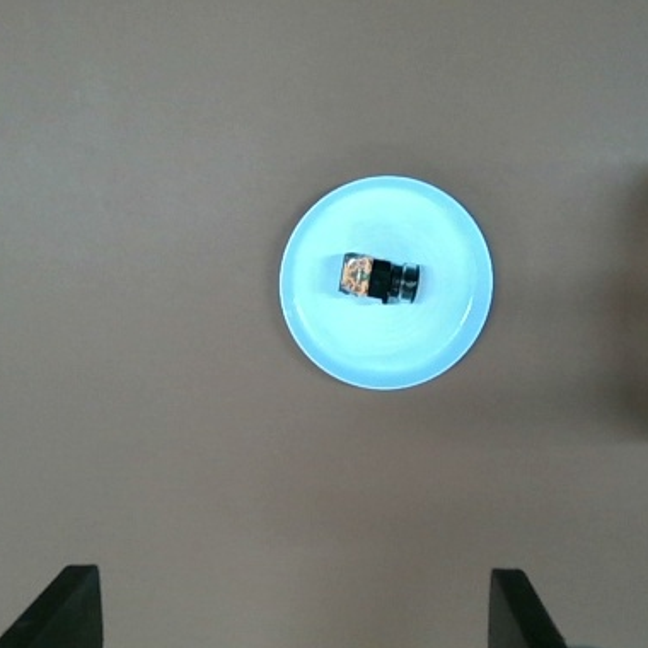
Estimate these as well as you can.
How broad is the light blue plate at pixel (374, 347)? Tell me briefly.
The true width of the light blue plate at pixel (374, 347) is 18.5 centimetres.
